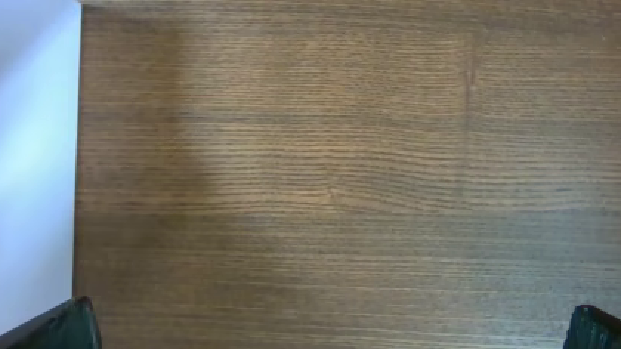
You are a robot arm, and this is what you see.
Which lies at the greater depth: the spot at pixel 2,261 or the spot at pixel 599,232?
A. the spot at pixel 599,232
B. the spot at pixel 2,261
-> A
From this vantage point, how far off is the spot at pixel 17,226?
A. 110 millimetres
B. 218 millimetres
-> B
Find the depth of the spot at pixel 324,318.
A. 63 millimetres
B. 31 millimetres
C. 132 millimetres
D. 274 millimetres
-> D
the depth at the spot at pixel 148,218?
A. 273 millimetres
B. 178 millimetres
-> A
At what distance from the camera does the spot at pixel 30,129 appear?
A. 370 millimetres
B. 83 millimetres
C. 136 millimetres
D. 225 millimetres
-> D
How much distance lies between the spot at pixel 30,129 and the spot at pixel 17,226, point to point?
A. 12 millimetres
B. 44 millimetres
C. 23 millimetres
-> B
